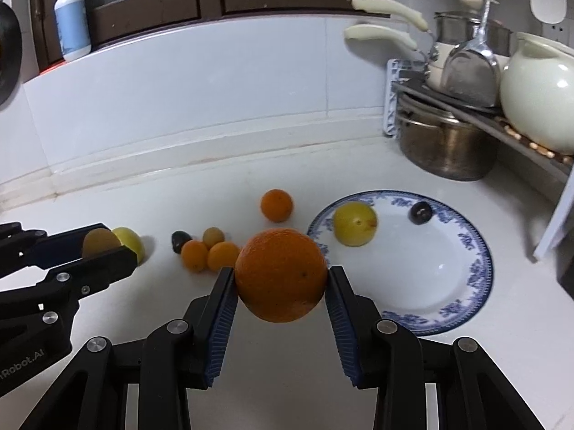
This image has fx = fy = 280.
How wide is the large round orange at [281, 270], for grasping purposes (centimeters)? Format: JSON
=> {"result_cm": 3.5}
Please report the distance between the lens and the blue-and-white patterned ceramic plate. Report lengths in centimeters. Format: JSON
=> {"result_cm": 25.5}
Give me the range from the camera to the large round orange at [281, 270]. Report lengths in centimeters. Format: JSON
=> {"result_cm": 9.8}
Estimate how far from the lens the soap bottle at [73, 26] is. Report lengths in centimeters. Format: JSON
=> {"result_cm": 31.2}
